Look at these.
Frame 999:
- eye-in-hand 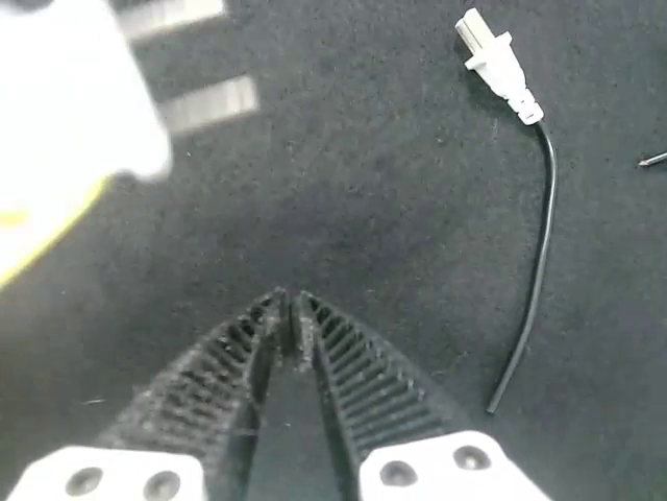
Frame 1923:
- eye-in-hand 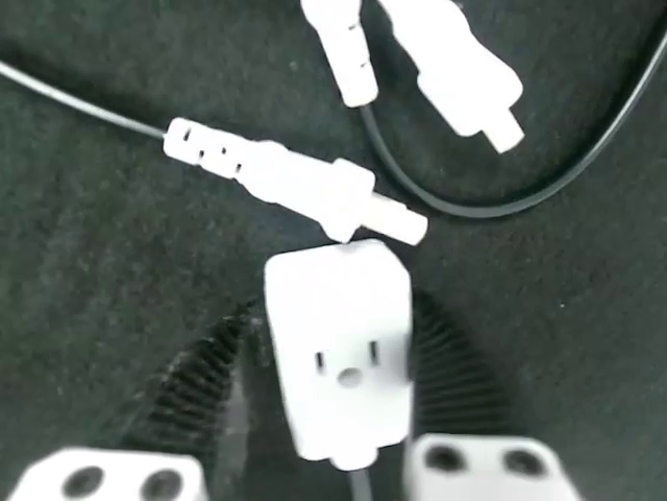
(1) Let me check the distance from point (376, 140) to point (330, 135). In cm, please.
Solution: 1.1 centimetres
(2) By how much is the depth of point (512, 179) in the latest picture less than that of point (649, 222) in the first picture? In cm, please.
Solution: 8.2 centimetres
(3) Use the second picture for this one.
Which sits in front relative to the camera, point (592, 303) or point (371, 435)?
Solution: Point (371, 435)
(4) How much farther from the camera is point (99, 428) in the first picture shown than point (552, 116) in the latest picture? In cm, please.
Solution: 5.8 centimetres
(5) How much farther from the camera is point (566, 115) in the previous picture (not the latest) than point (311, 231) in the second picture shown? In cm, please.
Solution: 9.4 centimetres
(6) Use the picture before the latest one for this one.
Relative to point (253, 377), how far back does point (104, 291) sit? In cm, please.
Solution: 8.9 centimetres
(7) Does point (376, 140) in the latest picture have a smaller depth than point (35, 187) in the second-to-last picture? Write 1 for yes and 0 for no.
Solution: 1
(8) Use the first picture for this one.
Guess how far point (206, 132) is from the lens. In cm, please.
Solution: 19.7 centimetres
